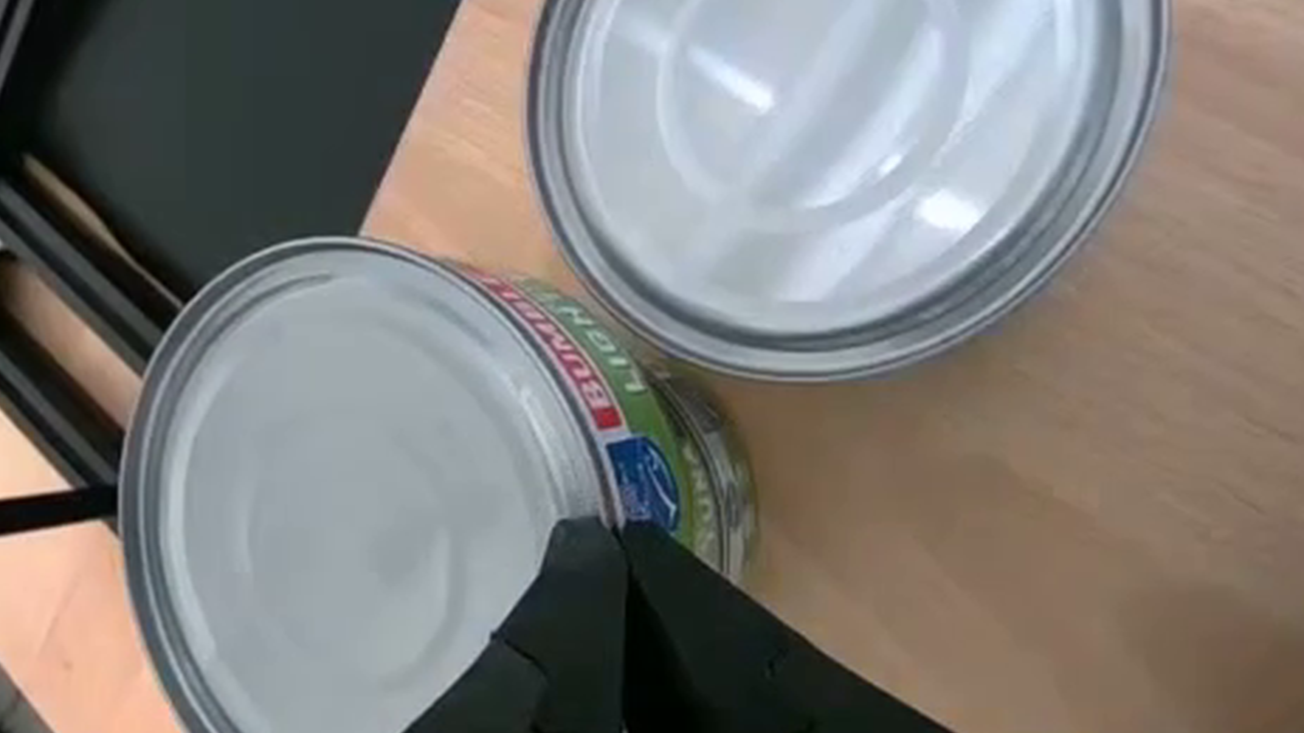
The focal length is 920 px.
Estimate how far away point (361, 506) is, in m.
0.131
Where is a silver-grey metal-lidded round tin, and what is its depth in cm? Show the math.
Pixel: (846, 74)
Edges: (528, 138), (1144, 138)
Size in the image = 1144 - 528 = 616 px
Actual size ≈ 8.4 cm
Depth = focal length * actual size / size in the image = 920 * 8.4 / 616 = 12.5 cm
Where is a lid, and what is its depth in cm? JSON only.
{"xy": [359, 460], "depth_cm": 13.0}
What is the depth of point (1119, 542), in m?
0.171
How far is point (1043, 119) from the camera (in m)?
0.115
